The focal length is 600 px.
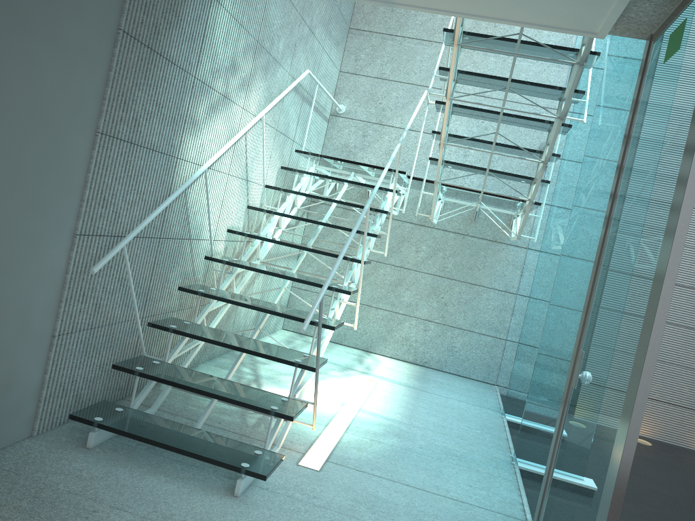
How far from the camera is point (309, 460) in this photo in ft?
8.91

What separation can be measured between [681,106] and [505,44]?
5.51ft

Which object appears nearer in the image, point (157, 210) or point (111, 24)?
point (111, 24)

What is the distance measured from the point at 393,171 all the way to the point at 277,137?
0.86 meters

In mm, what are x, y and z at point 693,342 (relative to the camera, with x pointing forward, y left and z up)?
(4743, -2727, -809)

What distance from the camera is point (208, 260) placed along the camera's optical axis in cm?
359

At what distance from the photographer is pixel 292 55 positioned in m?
4.19

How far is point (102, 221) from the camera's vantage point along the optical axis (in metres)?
2.48

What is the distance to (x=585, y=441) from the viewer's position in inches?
76.5

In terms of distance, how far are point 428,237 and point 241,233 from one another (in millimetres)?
2264

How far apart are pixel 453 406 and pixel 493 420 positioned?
0.97 feet

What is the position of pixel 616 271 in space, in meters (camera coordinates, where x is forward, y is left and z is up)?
(2.04, -0.91, -0.11)

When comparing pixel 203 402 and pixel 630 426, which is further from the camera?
pixel 203 402

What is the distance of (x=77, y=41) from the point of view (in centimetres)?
211

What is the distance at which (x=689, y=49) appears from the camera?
180 centimetres

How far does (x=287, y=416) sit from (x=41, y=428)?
0.97 meters

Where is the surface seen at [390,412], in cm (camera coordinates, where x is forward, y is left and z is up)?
(371, -27, -107)

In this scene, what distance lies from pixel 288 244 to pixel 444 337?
235cm

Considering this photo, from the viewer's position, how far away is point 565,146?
418 cm

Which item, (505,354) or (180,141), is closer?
(180,141)

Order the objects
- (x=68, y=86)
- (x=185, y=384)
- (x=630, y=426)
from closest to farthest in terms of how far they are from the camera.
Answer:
(x=630, y=426), (x=68, y=86), (x=185, y=384)

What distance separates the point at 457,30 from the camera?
3005 millimetres

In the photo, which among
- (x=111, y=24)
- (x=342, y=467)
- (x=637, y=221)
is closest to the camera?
(x=637, y=221)
